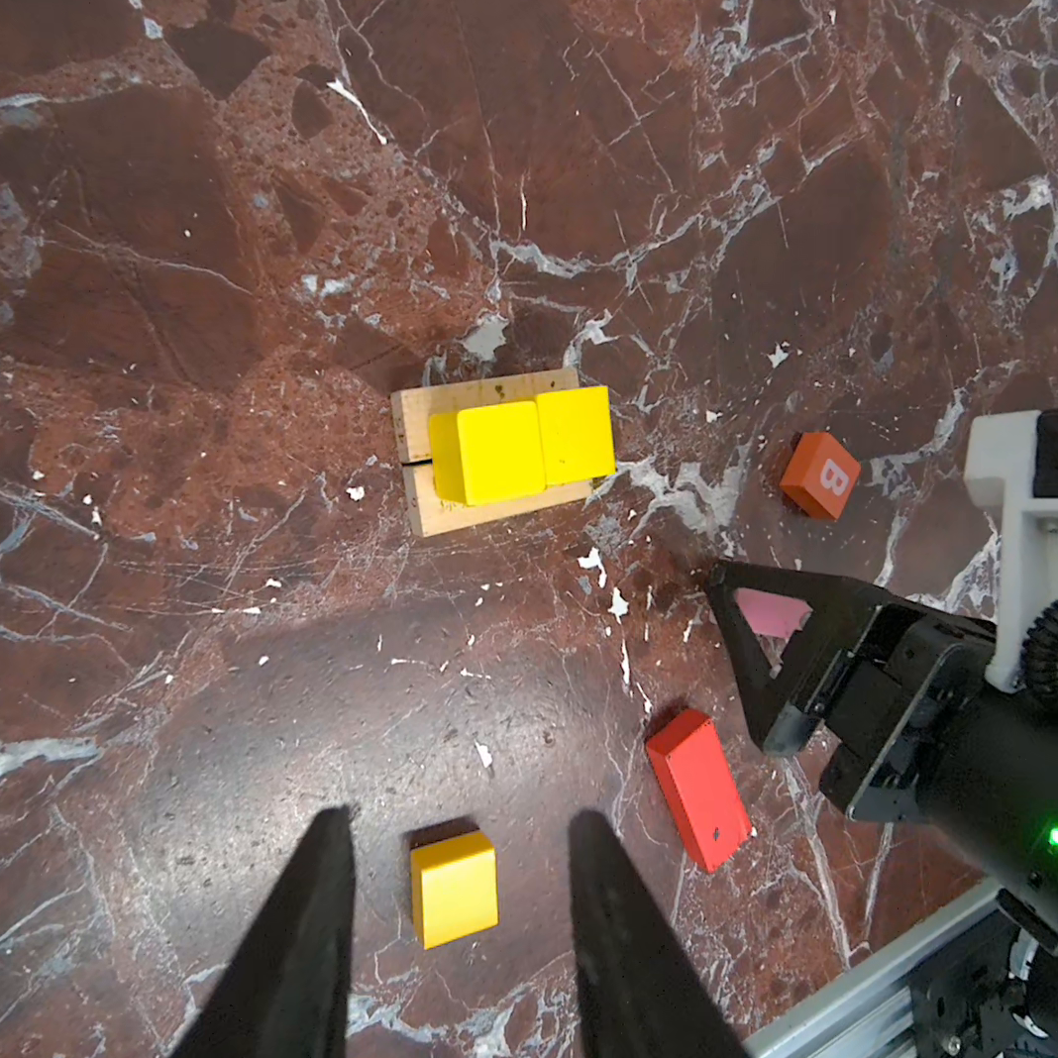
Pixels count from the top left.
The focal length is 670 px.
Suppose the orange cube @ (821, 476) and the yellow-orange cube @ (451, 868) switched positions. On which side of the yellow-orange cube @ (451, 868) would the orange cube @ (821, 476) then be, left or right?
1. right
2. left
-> 2
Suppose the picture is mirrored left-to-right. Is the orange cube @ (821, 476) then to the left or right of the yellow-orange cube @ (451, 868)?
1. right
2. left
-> 2
